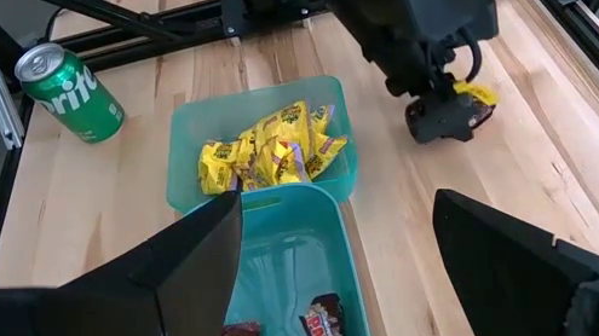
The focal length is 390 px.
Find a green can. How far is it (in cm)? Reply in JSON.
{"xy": [58, 80], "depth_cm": 41.6}
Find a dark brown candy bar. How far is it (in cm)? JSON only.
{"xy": [321, 322], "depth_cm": 33.8}
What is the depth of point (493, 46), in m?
0.495
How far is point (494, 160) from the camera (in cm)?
41.2
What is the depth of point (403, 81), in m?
0.368
